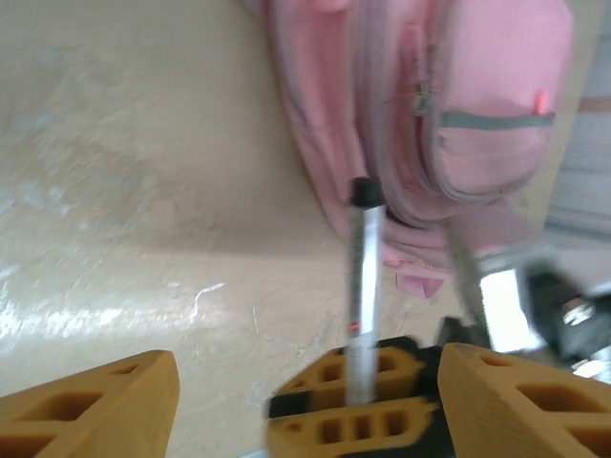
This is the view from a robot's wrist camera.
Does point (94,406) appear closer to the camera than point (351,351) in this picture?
yes

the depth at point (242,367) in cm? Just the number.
27.2

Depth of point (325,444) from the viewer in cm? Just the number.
11.9

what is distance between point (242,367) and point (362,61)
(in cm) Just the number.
21.7

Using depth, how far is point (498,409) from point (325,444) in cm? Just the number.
6.9

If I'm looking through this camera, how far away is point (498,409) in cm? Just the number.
6.7

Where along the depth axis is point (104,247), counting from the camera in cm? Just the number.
19.3

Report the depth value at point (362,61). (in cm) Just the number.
19.4

